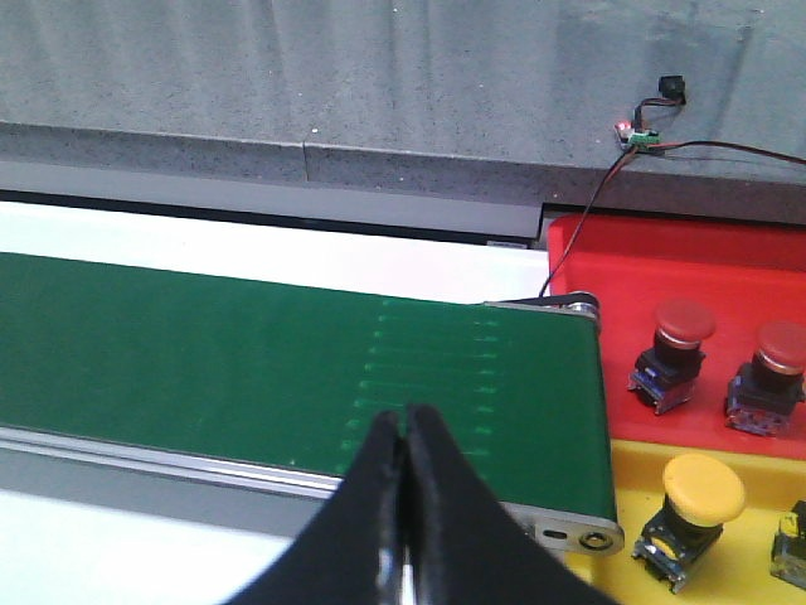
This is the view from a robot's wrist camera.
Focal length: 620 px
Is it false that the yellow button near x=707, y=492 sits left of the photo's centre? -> yes
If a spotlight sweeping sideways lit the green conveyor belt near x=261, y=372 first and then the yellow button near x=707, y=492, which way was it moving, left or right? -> right
